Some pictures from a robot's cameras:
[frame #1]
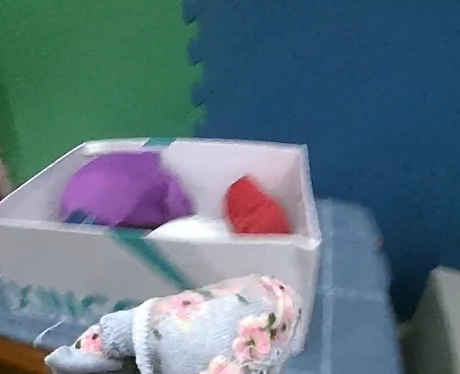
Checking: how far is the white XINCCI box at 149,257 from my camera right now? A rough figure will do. 260 millimeters
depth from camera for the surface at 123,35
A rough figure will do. 603 millimeters
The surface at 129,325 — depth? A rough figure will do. 98 millimeters
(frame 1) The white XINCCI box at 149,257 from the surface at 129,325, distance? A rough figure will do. 165 millimeters
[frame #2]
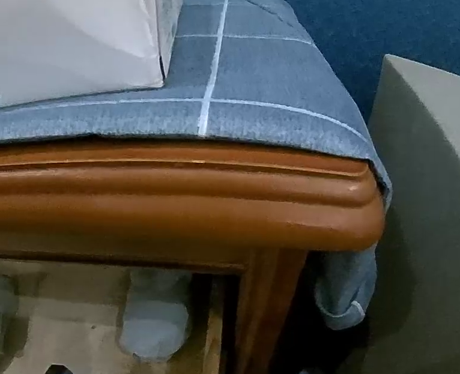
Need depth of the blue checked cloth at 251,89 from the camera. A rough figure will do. 161 millimeters
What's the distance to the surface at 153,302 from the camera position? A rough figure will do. 280 millimeters
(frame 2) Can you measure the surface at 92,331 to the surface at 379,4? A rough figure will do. 526 millimeters
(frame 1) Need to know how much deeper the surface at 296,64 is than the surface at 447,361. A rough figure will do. 216 millimeters
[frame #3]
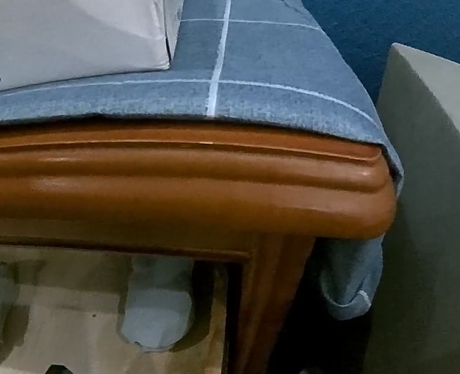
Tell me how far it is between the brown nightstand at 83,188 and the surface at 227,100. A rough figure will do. 58 millimeters
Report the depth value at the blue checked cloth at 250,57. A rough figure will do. 174 millimeters
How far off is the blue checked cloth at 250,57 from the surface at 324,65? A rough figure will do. 37 millimeters
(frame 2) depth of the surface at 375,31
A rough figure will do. 458 millimeters
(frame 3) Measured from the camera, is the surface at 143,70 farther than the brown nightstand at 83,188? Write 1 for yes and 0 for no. 1
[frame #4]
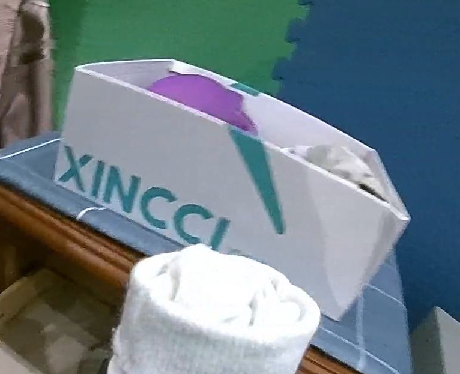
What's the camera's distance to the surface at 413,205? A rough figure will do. 609 millimeters
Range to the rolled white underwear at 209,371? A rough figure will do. 69 millimeters
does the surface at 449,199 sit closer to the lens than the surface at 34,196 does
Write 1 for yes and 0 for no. 0
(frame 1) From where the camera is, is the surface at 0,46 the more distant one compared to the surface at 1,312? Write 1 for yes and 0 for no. 1
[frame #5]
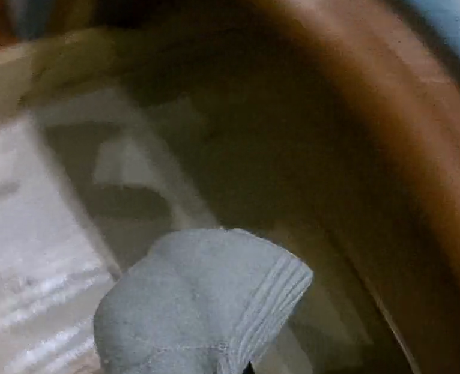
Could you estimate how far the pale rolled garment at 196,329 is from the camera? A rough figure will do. 94 millimeters
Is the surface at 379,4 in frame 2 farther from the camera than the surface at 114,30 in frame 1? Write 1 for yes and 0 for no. 0
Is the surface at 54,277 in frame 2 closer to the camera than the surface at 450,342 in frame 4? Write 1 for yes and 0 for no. 1
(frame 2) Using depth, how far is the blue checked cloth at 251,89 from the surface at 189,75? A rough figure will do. 36 millimeters
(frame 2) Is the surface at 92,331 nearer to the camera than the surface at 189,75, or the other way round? the surface at 189,75
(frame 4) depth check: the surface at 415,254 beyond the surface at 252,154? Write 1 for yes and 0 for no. 1
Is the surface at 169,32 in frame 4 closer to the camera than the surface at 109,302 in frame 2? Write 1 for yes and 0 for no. 0
